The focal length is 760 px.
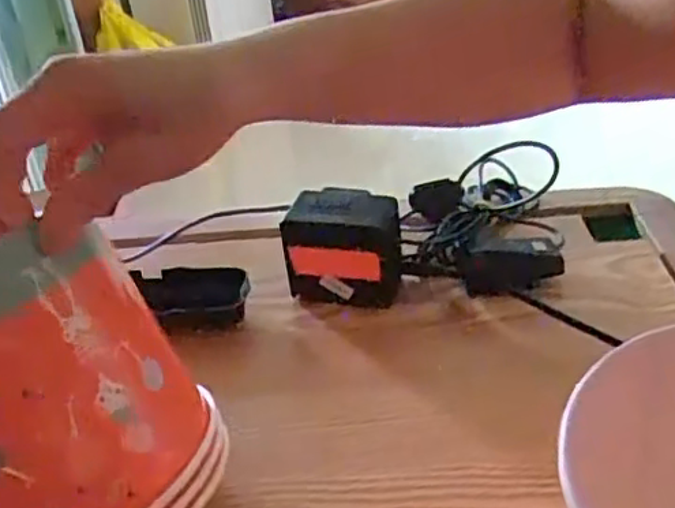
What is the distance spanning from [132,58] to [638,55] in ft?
0.834

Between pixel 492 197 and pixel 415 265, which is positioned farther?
pixel 492 197

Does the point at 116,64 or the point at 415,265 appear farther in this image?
the point at 415,265

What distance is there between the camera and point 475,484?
0.421m

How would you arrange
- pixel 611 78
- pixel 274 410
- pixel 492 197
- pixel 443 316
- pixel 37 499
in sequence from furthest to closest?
pixel 492 197 > pixel 443 316 > pixel 274 410 > pixel 611 78 > pixel 37 499

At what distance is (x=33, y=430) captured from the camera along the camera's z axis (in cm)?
31.2

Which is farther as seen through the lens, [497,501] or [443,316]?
[443,316]

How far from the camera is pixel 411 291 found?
1.845 feet

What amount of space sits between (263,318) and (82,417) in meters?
0.237

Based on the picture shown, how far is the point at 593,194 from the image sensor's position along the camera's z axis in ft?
2.217

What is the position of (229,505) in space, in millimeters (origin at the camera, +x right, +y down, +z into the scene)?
(-59, 139, 421)

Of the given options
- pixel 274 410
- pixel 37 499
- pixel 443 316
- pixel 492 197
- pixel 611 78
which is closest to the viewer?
pixel 37 499

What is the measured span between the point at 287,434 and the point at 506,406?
5.29 inches

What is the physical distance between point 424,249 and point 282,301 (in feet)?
0.375

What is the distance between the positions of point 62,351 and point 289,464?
0.173 meters

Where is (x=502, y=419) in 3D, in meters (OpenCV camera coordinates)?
(0.098, 0.099, 0.454)

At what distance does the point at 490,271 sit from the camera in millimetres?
557

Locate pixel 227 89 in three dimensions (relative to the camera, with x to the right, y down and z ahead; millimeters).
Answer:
(-51, -75, 349)

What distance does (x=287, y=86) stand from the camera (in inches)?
14.42

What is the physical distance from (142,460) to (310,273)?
242 mm

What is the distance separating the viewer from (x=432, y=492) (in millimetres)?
421

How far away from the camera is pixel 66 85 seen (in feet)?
1.025

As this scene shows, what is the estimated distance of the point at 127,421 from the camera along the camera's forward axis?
13.15 inches
